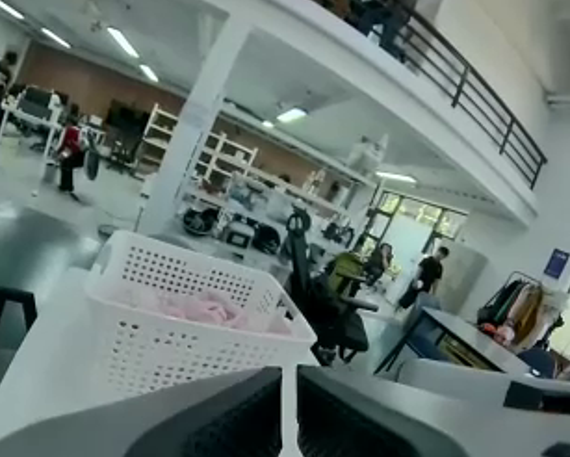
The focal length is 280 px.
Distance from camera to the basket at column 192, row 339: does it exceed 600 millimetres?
no
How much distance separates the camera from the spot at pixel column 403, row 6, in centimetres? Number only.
259.5
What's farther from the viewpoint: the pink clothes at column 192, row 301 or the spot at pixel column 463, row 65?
spot at pixel column 463, row 65
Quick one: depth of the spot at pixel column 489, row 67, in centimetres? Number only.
330.5
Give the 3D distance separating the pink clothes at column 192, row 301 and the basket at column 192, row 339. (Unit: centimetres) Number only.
19.2
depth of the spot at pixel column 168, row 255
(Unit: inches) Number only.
21.5
